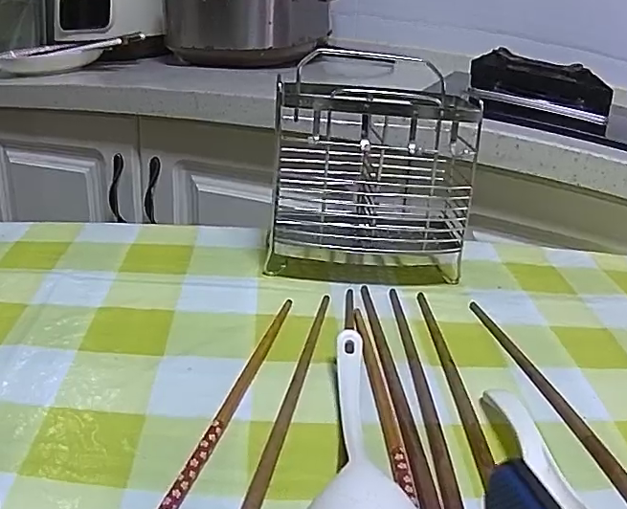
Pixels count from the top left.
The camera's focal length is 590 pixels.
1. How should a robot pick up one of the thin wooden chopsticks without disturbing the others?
Pinch one gently and lift it straight up
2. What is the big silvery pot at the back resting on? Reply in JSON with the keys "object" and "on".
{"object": "pot", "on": "countertop"}
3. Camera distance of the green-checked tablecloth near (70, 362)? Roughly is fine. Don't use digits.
Thirty-four centimetres
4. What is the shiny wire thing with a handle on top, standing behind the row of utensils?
a metal utensil rack
